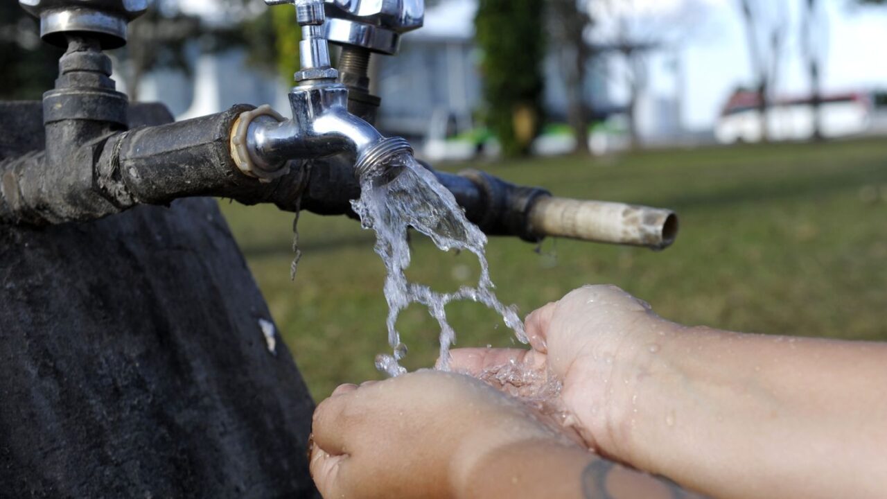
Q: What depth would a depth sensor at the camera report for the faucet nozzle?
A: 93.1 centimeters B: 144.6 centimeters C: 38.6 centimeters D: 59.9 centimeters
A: D
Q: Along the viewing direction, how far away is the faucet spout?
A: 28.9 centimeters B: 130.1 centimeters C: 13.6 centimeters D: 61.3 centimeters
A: D
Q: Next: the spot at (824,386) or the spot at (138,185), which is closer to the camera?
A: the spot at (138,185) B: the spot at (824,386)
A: B
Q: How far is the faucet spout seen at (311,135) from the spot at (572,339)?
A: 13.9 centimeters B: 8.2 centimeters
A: A
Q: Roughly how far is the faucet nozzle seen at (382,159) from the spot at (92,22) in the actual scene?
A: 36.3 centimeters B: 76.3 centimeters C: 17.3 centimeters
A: C
